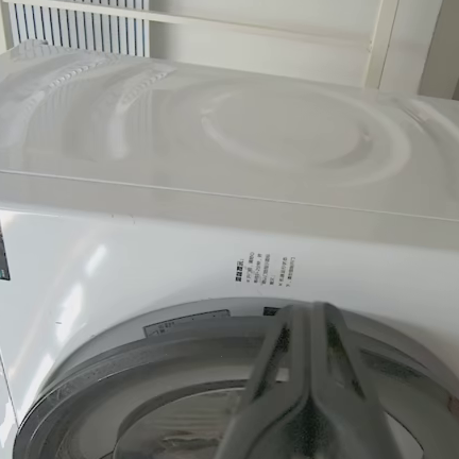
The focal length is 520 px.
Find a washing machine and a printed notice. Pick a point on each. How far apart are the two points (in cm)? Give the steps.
Washing machine: at (92, 209), depth ≈ 40.5 cm
Printed notice: at (267, 268), depth ≈ 42.1 cm
Gap across the image ≈ 14.2 cm
Depth gap = 42.1 - 40.5 = 1.6 cm
Straight-line distance = √(gap across the image² + depth gap²) = √(14.2² + 1.6²) = 14.3 cm
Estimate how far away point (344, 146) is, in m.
0.570
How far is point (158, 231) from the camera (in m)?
0.406
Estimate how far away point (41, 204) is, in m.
0.402
